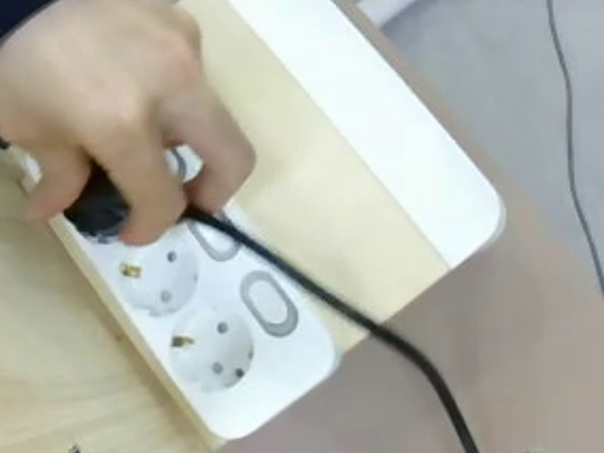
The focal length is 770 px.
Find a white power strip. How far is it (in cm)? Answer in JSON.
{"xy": [232, 332], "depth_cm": 33.9}
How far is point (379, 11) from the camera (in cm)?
130.2
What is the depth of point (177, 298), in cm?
34.4
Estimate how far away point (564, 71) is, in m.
1.268
